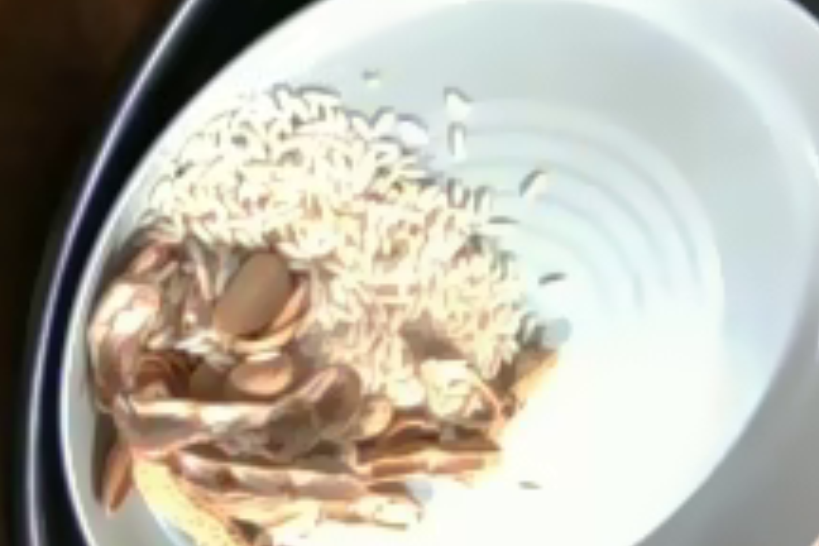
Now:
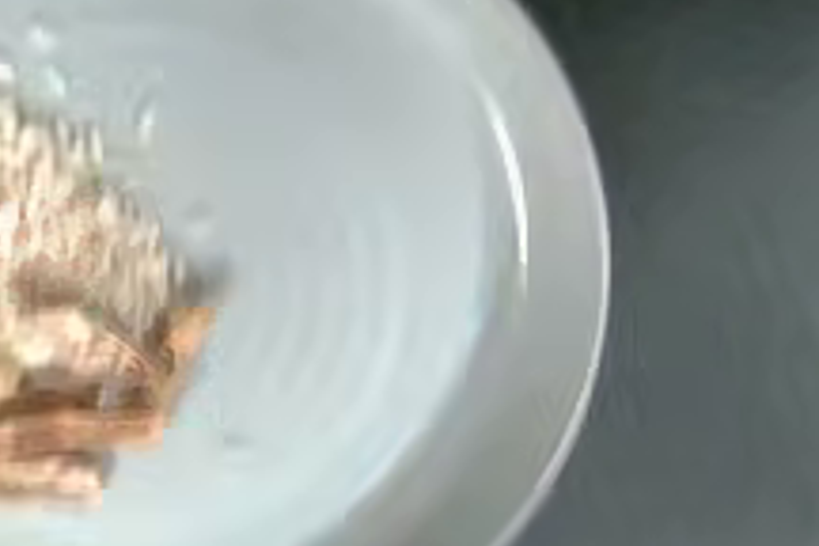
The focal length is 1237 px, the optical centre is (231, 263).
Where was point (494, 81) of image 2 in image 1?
out of view
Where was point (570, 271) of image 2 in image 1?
out of view
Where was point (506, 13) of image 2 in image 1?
out of view
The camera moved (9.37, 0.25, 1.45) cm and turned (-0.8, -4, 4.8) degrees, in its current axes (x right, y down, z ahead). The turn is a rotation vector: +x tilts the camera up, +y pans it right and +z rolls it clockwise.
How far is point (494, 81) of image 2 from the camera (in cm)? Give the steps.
Same point in image 1: out of view, so can't triangulate
Depth ≈ 24.1 cm
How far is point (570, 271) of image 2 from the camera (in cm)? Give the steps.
Same point in image 1: out of view, so can't triangulate
Depth ≈ 25.7 cm
